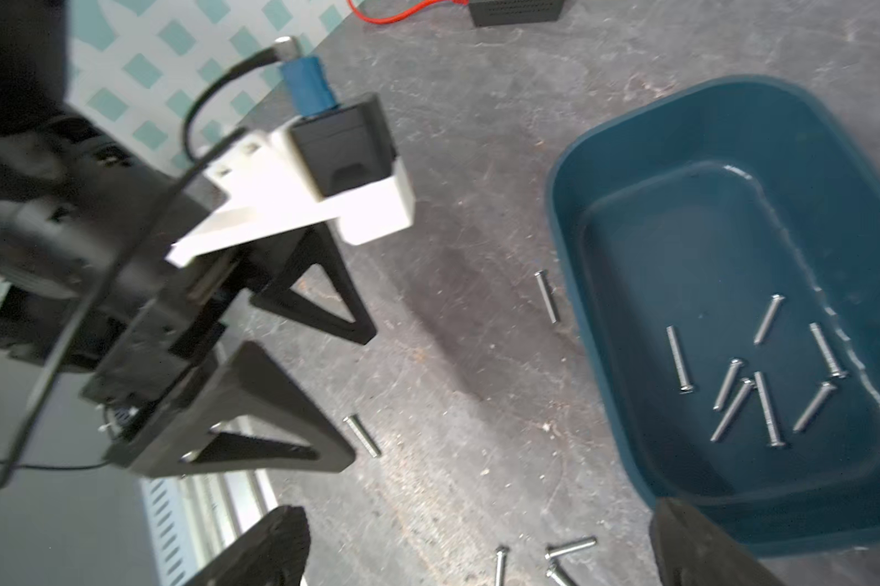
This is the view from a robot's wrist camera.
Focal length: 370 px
Input: How distant is the screw at 777,298 from the gripper fingertips (cm)? Just the number.
Output: 25.8
